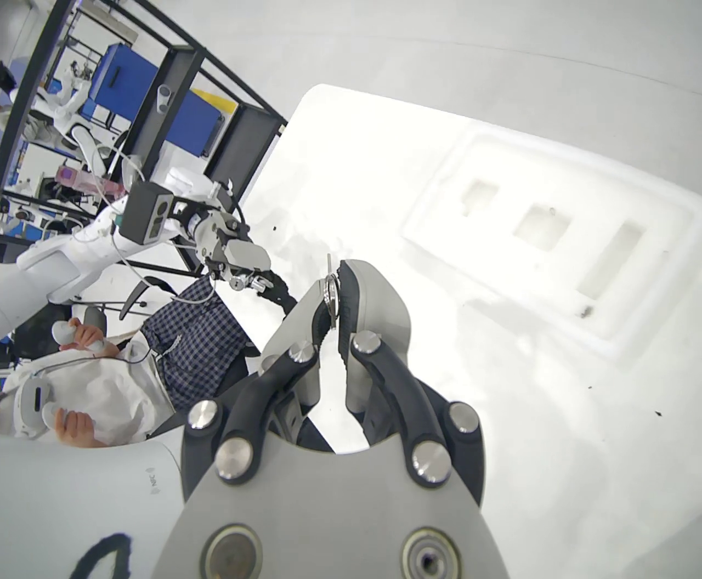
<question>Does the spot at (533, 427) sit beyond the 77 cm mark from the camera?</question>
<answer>No.</answer>
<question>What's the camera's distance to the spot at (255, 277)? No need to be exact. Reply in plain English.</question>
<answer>The camera sees the spot at (255, 277) at a depth of 34 cm.</answer>
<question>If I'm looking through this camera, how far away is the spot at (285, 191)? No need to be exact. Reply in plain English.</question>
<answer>The estimated depth of the spot at (285, 191) from the camera is 64 cm.</answer>
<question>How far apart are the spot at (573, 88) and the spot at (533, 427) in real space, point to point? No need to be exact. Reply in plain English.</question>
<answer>Measured in 3D, the distance from the spot at (573, 88) to the spot at (533, 427) is 117 cm.</answer>
